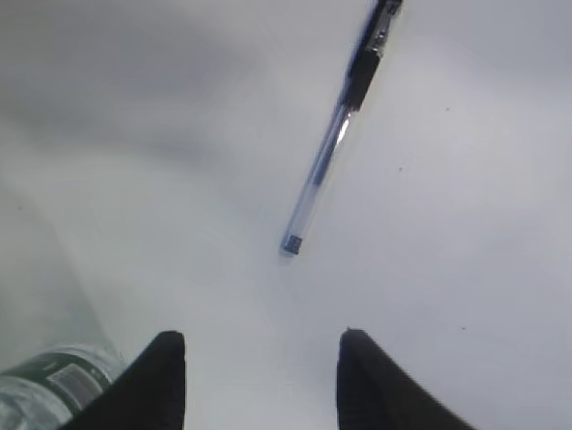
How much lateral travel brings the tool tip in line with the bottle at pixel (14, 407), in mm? 79 millimeters to the left, roughly.
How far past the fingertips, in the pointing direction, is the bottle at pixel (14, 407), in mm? 33 millimeters or so.
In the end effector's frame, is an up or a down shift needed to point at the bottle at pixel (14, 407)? You'd move down.
